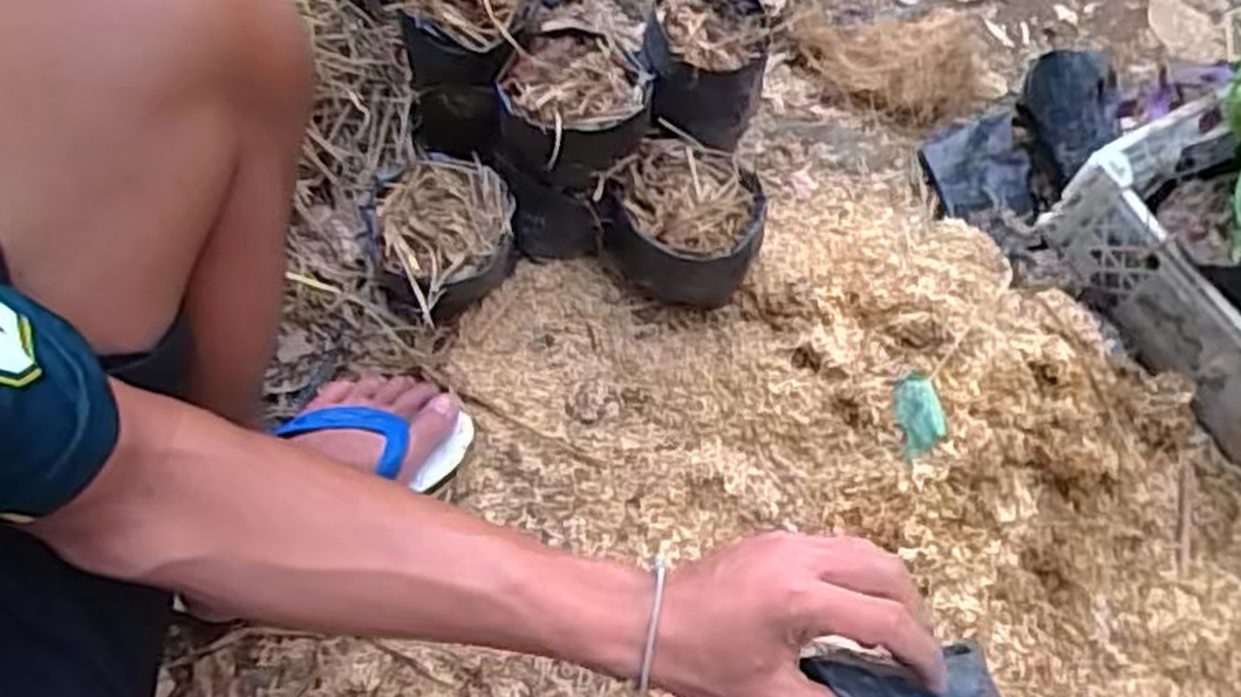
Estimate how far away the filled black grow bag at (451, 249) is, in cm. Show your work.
Edge pixels: (434, 153), (434, 323)
Actual size ≈ 13.8 cm
Size in pixels = 323 − 153 = 170 px
Focal length ≈ 970 px
Depth = focal length × actual size / size in pixels = 970 × 13.8 / 170 = 78.7 cm
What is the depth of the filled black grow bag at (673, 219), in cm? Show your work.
Edge pixels: (679, 138), (679, 305)
Actual size ≈ 14.1 cm
Size in pixels = 305 − 138 = 167 px
Depth = focal length × actual size / size in pixels = 970 × 14.1 / 167 = 81.9 cm
